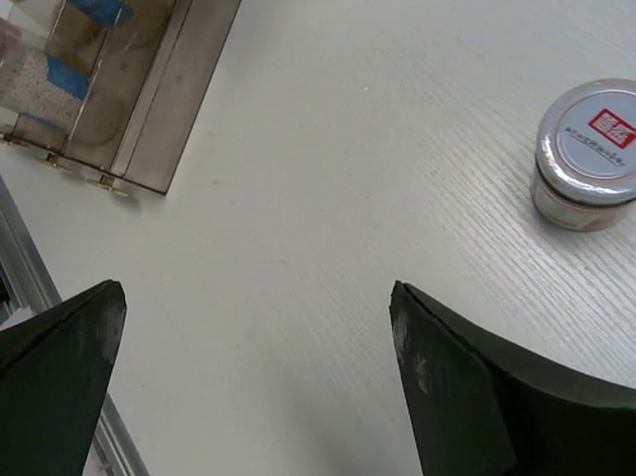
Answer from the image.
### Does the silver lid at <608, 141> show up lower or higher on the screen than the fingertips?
higher

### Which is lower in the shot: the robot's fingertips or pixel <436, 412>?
pixel <436, 412>

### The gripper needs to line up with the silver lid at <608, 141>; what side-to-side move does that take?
right 16.6 cm

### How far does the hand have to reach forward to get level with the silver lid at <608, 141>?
about 10.8 cm

